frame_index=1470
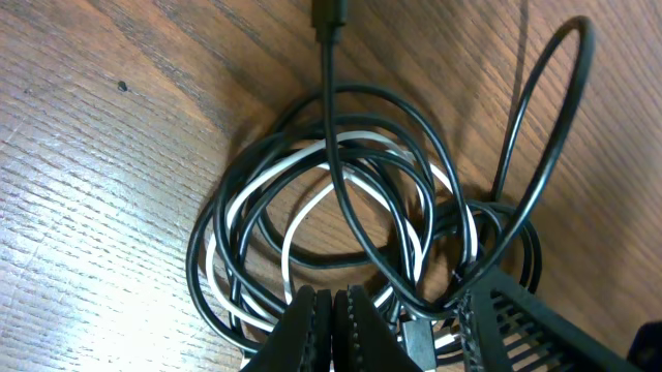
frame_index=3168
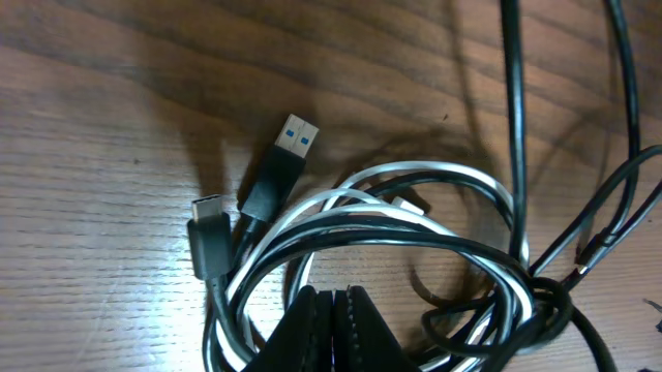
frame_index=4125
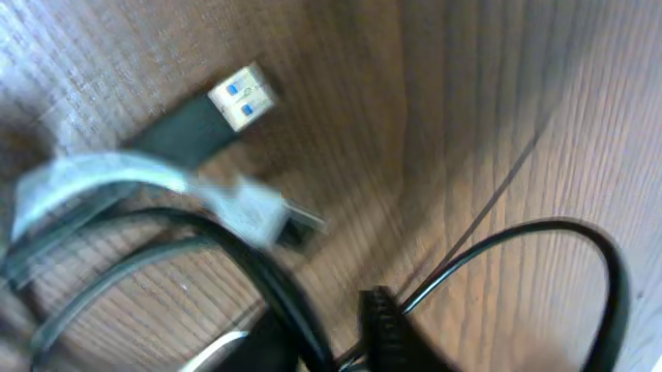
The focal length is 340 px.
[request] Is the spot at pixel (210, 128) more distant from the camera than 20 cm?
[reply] no
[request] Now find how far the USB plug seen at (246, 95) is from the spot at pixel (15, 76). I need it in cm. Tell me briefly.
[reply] 4.9 cm
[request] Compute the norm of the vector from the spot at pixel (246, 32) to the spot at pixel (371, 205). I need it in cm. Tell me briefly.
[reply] Roughly 7.5 cm.
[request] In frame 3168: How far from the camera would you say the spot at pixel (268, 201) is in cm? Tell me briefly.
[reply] Looks like 12.4 cm.
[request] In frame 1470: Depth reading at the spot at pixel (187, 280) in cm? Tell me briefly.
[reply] About 14.4 cm from the camera.
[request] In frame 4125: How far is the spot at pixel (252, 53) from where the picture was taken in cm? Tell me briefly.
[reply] Roughly 8.7 cm from the viewpoint.
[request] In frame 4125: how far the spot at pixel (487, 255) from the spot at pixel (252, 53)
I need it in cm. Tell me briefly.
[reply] It comes to 16.0 cm.
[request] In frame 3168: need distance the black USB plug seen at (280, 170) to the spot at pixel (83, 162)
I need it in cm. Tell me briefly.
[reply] Somewhere around 6.3 cm.
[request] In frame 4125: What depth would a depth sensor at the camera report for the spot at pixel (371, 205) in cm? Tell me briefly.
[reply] I'd estimate 13.0 cm.
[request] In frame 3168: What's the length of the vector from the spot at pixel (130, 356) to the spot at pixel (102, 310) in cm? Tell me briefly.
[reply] Approximately 2.4 cm.
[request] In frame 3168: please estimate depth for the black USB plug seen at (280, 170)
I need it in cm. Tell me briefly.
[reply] Estimated at 12.2 cm.
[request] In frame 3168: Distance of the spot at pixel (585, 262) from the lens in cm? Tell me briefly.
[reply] It's 19.7 cm away.
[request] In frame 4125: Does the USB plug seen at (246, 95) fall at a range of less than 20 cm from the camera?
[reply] yes
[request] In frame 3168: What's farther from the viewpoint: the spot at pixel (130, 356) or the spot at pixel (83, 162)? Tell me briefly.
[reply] My answer is the spot at pixel (130, 356).
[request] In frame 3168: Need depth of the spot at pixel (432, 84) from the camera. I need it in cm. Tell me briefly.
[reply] Maybe 13.5 cm.
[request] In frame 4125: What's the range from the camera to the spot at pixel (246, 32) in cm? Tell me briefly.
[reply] About 8.4 cm from the camera.
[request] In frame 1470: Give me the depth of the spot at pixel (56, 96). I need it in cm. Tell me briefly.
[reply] It's about 11.5 cm away.
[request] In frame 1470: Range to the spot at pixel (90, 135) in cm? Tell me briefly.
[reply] It's roughly 12.2 cm from the lens.
